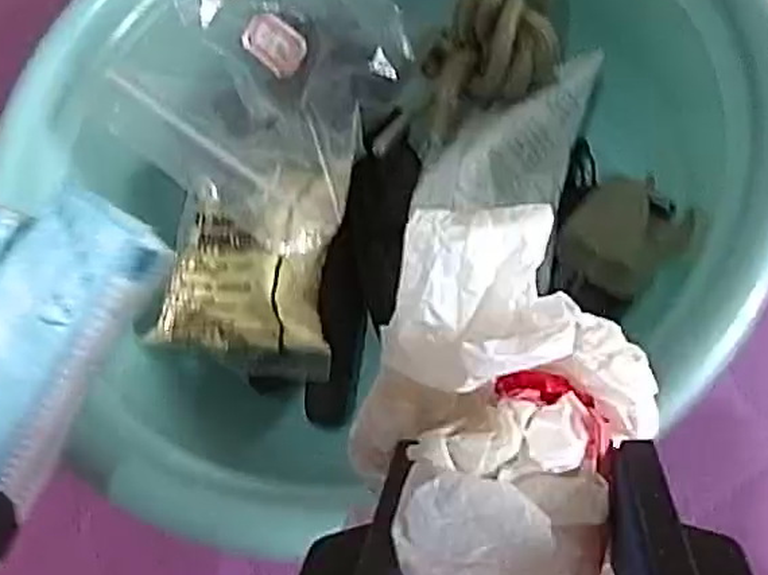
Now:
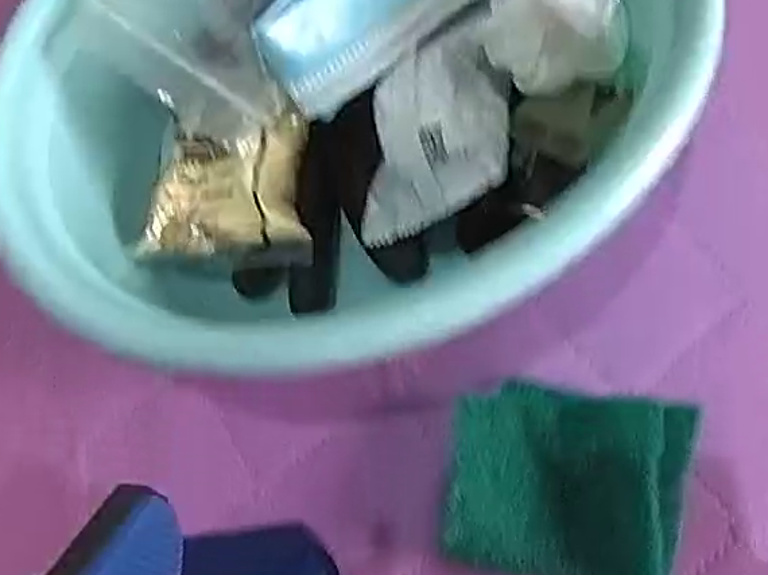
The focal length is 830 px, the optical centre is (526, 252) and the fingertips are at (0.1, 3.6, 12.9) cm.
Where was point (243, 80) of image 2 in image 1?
[271, 161]
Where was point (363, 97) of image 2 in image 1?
[397, 195]
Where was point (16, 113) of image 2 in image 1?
[22, 181]
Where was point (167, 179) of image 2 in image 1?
[183, 264]
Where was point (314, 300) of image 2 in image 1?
[331, 413]
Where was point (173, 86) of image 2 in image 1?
[192, 167]
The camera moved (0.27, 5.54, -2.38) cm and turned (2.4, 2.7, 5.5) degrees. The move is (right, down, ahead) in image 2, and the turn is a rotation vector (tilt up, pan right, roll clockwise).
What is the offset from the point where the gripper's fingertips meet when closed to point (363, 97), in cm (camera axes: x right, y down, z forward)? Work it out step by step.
Same point in image 1: (397, 195)
Lens distortion: small
Corrected for the turn = (397, 195) rotated by (-2.4, -2.7, -5.5) degrees = (354, 244)
Shift in y = 244 - 97 = 147 px
Pixels from centre = 244 - 252 = -8 px
Depth = (focal length * move down - pixels from centre * move ahead) / shift = (830 * 5.54 - (-8) * (-2.38)) / 147 = (4598.2 - 19.04) / 147 = 4579.16 / 147 = 31.2 cm
Right of the camera ~ -6.3 cm
Down from the camera ~ -6.0 cm
From the fingertips = (right, down, depth) - fingertips = (-6.3, -6.0, 31.2) - (0.1, 3.6, 12.9) = (-6.4, -9.6, 18.3) cm
Between the fingers? no
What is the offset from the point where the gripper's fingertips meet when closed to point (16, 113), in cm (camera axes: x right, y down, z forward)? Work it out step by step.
Same point in image 1: (22, 181)
Lens distortion: too large to triangulate
Estimated depth ~ 26.6 cm
Right of the camera ~ -19.1 cm
Down from the camera ~ -5.2 cm
From the fingertips = (right, down, depth) - fingertips = (-19.1, -5.2, 26.6) - (0.1, 3.6, 12.9) = (-19.2, -8.8, 13.7) cm
Between the fingers? no
